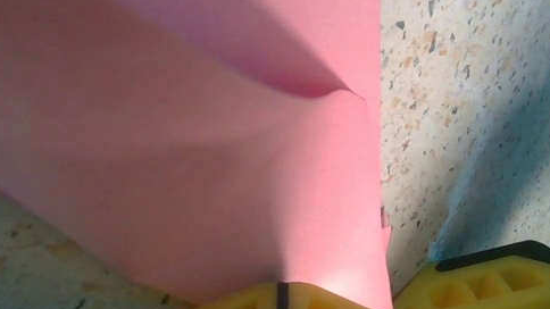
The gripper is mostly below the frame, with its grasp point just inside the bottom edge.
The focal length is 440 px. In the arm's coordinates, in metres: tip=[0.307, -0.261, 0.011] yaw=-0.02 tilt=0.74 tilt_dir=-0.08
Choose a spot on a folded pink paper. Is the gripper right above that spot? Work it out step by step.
Folded pink paper: at (141, 97)
Spot straight below the gripper: (274, 296)
Gap right in the image ≈ -0.022 m
Gap up in the image ≈ 0.054 m
Image right, in the arm's axes = (cos(yaw), sin(yaw)) = (cos(-0.02), sin(-0.02)) = (1.000, -0.020)
Image up, in the arm's axes = (-sin(yaw), cos(yaw)) = (0.020, 1.000)
Move = gap right × image right + gap up × image up = -0.022 × (1.000, -0.020) + 0.054 × (0.020, 1.000) = (-0.021, 0.054) m
Target = tip + move = (0.307, -0.261) + (-0.021, 0.054) = (0.286, -0.207) m
Distance to move = √((-0.021)² + 0.054²) = 0.058 m
Lined up (within 0.02 m)? 0.058 ≥ 0.02, so no
